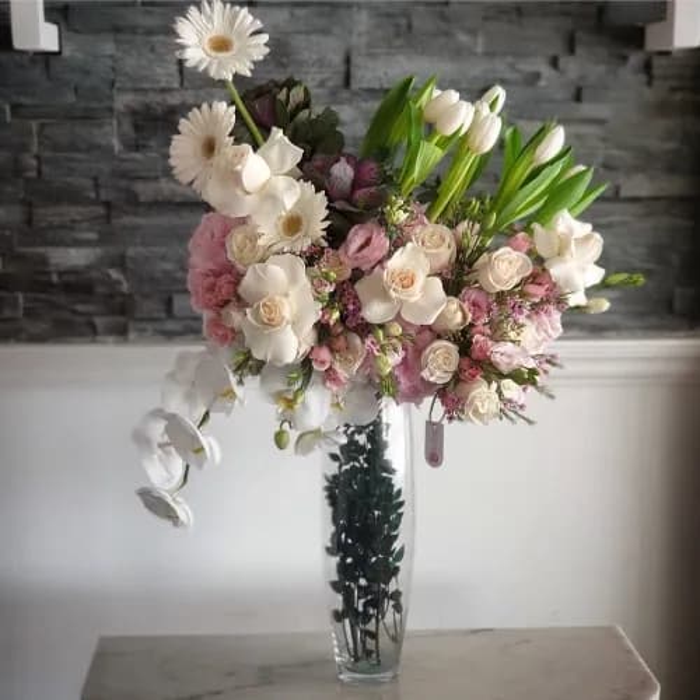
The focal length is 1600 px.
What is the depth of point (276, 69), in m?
2.462
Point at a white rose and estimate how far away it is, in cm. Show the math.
Location: (279, 310)
Endpoints: (277, 255), (277, 366)
Size in the image = 366 - 255 = 111 px
Actual size: about 13.1 cm
Depth = focal length * actual size / size in the image = 1600 * 13.1 / 111 = 188.8 cm
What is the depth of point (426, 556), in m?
2.587
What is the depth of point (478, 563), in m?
2.598
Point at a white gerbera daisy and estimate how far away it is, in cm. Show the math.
Location: (202, 143)
Endpoints: (182, 182), (221, 102)
Size in the image = sqrt((221 - 182)^2 + (182 - 102)^2) = 89 px
Actual size: about 10.9 cm
Depth = focal length * actual size / size in the image = 1600 * 10.9 / 89 = 196.0 cm
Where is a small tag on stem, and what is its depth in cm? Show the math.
Location: (434, 443)
Endpoints: (434, 422), (434, 465)
Size in the image = 465 - 422 = 43 px
Actual size: about 5.7 cm
Depth = focal length * actual size / size in the image = 1600 * 5.7 / 43 = 212.1 cm
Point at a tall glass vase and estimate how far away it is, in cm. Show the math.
Location: (370, 543)
Endpoints: (364, 681), (387, 401)
Size in the image = sqrt((387 - 364)^2 + (681 - 401)^2) = 281 px
Actual size: about 37.6 cm
Depth = focal length * actual size / size in the image = 1600 * 37.6 / 281 = 214.1 cm
